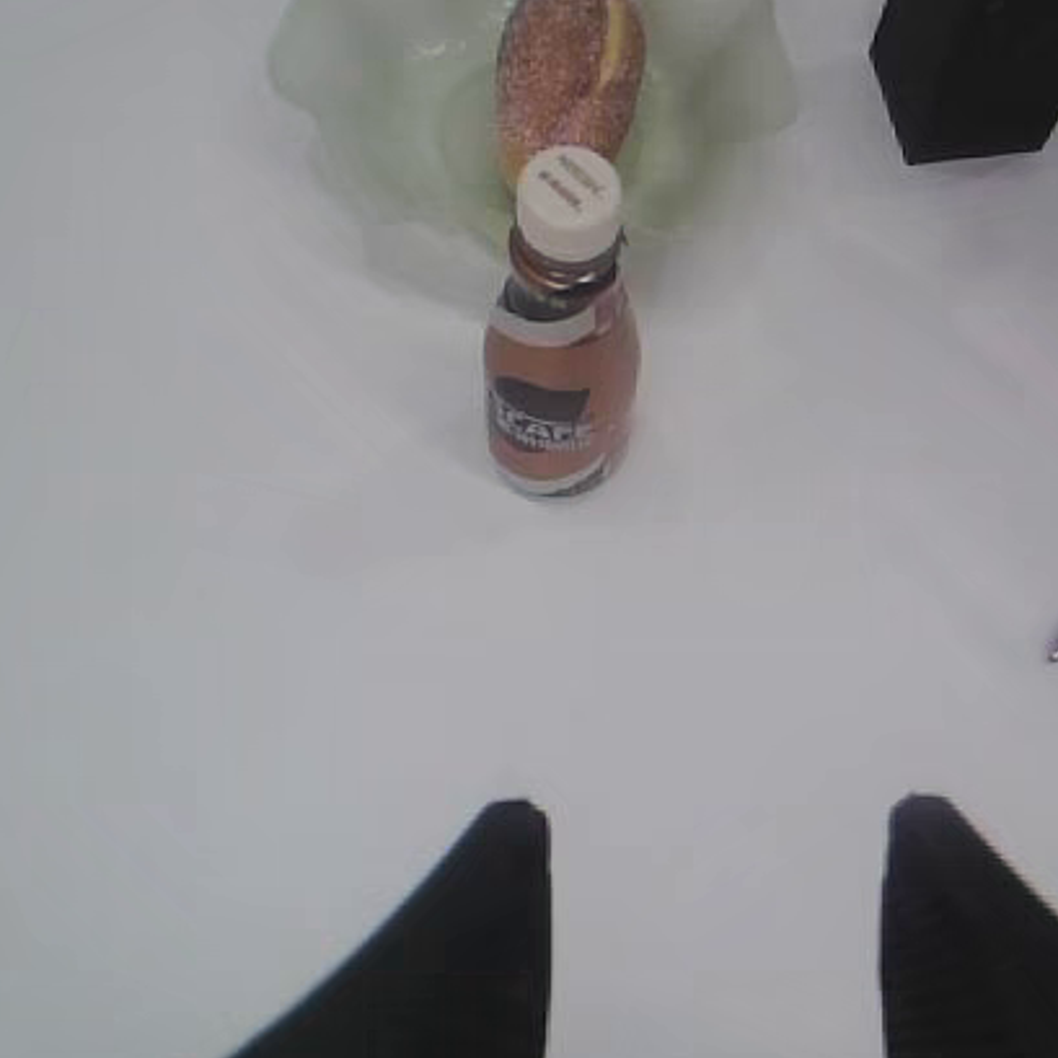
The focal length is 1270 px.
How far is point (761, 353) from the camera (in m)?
0.562
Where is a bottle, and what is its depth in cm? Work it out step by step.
Location: (565, 353)
Edges: (490, 322), (632, 322)
Size in pixels = 632 - 490 = 142 px
Physical size ~ 4.9 cm
Distance = focal length * physical size / size in pixels = 1270 * 4.9 / 142 = 43.8 cm
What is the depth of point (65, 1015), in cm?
43.0
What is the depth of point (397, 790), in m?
0.471
